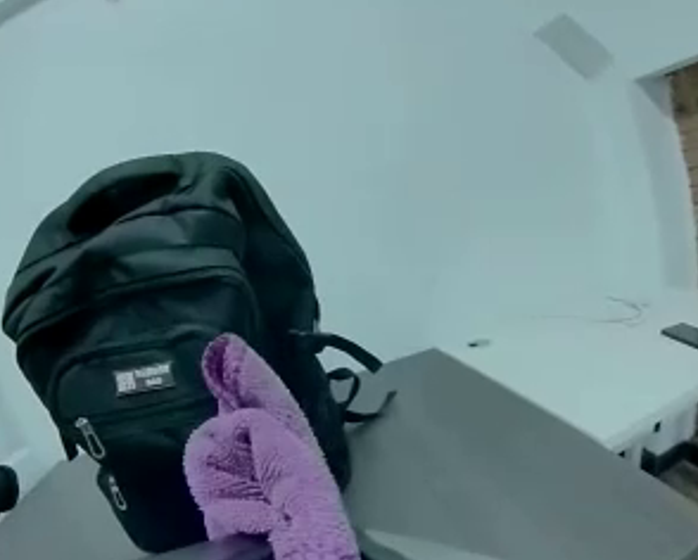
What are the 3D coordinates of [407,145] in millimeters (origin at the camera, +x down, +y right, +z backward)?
(-366, 159, -975)

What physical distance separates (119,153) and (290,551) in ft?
3.40

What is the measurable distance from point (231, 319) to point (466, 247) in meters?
0.84

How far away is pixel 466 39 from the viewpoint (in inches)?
39.66

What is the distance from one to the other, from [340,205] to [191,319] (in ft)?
2.26

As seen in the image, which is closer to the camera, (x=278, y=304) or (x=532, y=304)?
(x=278, y=304)

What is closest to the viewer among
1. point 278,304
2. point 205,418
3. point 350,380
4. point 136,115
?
point 205,418

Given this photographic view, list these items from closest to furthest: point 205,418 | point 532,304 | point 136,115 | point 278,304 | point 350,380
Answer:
point 205,418, point 278,304, point 350,380, point 136,115, point 532,304

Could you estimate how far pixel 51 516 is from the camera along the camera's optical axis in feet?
1.64

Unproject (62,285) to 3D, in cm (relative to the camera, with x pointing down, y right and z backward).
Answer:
(-0.5, -27.7, -29.0)

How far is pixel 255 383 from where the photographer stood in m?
0.10

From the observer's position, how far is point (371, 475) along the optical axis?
1.604ft

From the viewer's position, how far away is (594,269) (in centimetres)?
109.8

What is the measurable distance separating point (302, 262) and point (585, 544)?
454 millimetres

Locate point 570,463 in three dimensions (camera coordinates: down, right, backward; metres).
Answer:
(0.230, 0.302, -0.397)

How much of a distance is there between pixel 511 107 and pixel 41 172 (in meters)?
1.34

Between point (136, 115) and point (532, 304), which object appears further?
point (532, 304)

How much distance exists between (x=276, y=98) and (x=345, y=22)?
0.31 m

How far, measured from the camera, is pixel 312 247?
36.65 inches

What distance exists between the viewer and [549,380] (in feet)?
2.06

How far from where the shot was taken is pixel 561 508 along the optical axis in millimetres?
330

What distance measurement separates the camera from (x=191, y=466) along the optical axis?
8.6cm

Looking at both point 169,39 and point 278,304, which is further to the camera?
point 169,39
